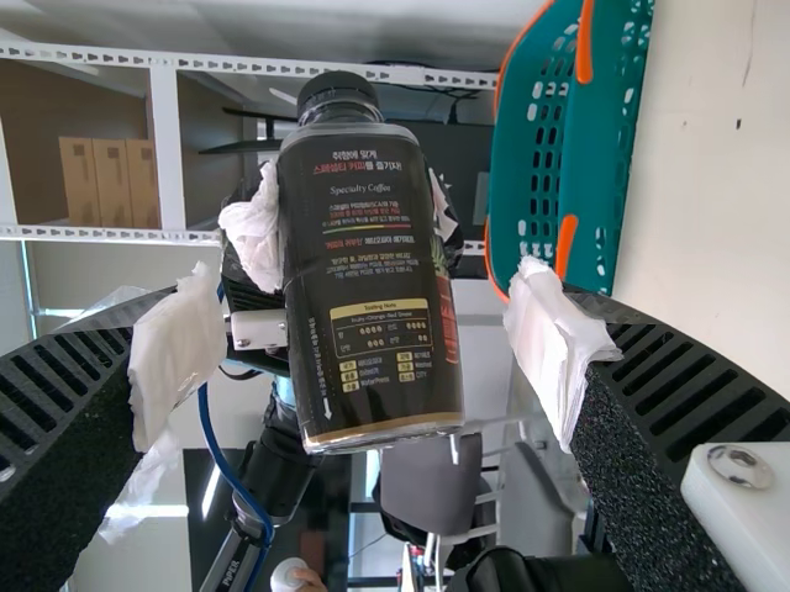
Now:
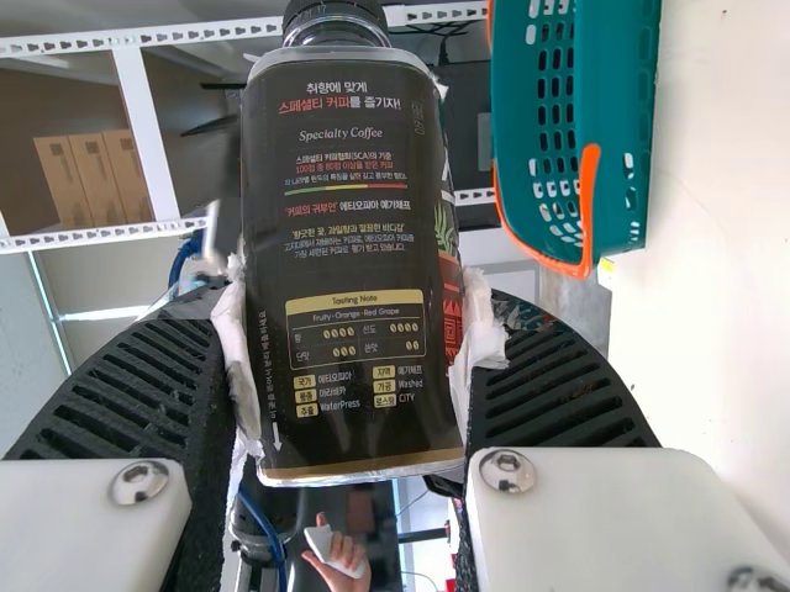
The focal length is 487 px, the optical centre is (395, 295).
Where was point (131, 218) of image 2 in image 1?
[138, 223]
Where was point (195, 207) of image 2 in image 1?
[201, 221]
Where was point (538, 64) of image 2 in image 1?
[536, 138]
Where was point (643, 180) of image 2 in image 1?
[613, 252]
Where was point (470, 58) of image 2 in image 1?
[477, 121]
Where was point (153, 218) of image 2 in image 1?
[159, 226]
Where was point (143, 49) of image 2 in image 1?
[179, 72]
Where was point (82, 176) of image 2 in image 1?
[98, 178]
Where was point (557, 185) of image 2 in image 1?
[541, 247]
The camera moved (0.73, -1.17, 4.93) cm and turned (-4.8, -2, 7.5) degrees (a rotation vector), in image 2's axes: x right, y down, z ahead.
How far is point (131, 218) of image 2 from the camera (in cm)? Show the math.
In image 1: (138, 223)
Lens distortion: small
With the camera's turn undone = (138, 223) rotated by (4.8, 2, -7.5) degrees = (146, 216)
Parallax in x = 146 - 131 = 15 px
Pixels from centre = 146 - 395 = -249 px
Depth = (focal length * move right - pixels from centre * move ahead) / parallax = (487 * 0.73 - (-249) * 4.93) / 15 = (355.51 - (-1227.57)) / 15 = 1583.08 / 15 = 105.5 cm
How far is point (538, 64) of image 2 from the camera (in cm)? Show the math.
In image 1: (536, 138)
Lens distortion: small
With the camera's turn undone = (536, 138) rotated by (4.8, 2, -7.5) degrees = (534, 71)
Parallax in y = 71 - 64 = 7 px, too small to triangulate
Depth ≈ 62.0 cm
